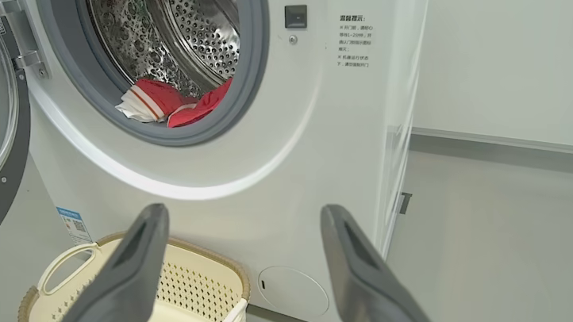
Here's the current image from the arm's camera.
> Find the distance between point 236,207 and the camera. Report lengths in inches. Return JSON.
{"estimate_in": 21.7}
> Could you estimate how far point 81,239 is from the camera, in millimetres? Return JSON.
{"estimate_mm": 730}
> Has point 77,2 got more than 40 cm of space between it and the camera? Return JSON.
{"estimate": true}
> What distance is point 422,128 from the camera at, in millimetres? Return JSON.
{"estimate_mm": 1089}
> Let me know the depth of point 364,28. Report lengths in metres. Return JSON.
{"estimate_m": 0.391}
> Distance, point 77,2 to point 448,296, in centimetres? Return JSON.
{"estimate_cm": 74.7}
